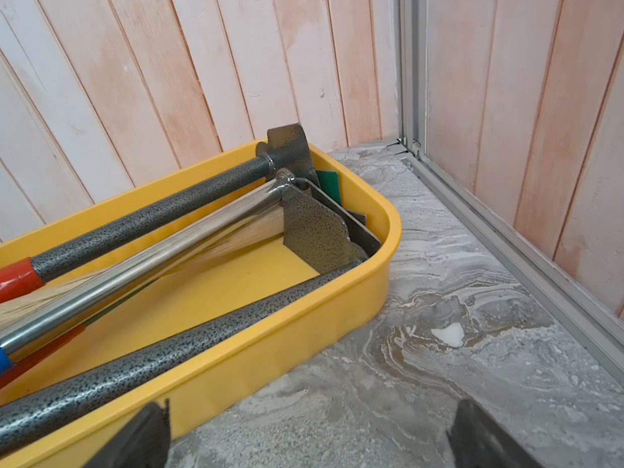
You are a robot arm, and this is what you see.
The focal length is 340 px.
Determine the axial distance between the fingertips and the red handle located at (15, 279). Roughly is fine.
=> 15 cm
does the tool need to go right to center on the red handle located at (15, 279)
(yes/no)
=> no
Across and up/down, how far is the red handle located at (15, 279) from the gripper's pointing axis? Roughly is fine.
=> left by 23 cm and down by 6 cm
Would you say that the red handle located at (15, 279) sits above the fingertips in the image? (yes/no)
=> yes
